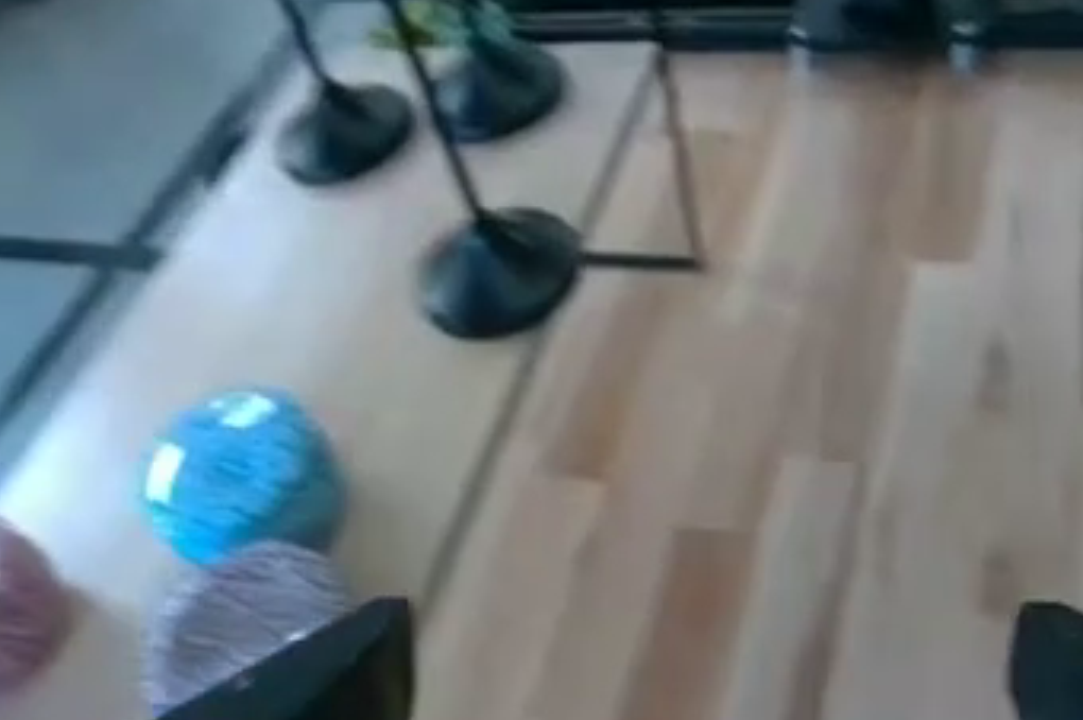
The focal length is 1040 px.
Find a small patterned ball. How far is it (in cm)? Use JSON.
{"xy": [240, 473], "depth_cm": 33.0}
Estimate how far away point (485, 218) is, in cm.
41.2
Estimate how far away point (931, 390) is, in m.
0.539
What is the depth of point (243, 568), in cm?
30.7
